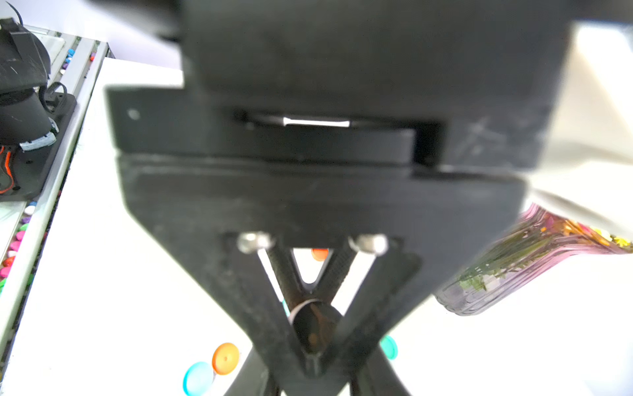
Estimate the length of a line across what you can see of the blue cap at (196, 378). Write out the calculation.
Real span ≈ 2.7 cm
Edges: (184, 378), (213, 378)
Span in pixels = 213 - 184 = 29 px
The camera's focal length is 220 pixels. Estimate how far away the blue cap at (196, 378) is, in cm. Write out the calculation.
Distance = focal length * real span / span in pixels = 220 * 2.7 / 29 = 20.5 cm
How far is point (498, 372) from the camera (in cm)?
33.4
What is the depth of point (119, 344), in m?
0.212
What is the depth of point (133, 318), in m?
0.227
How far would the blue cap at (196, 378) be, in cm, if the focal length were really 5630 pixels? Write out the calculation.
Distance = focal length * real span / span in pixels = 5630 * 2.7 / 29 = 524.2 cm
